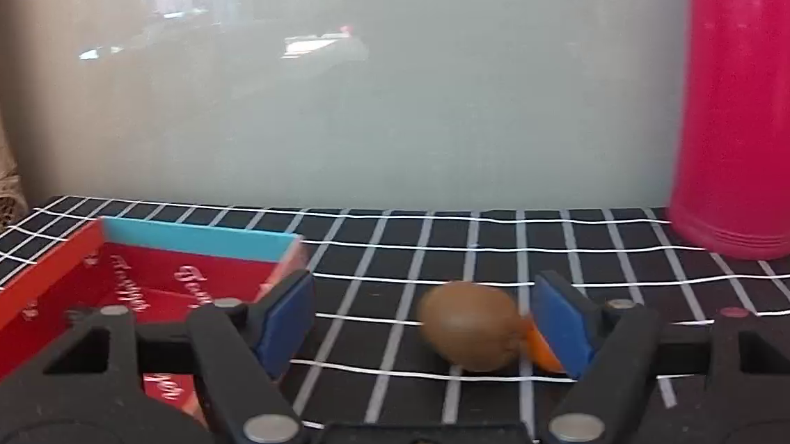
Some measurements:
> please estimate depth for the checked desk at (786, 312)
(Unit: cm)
Around 27.7 cm
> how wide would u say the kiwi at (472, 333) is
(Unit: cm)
Around 5.8 cm
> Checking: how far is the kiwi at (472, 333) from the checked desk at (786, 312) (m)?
Around 0.222 m
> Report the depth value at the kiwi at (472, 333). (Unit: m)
Around 0.252 m
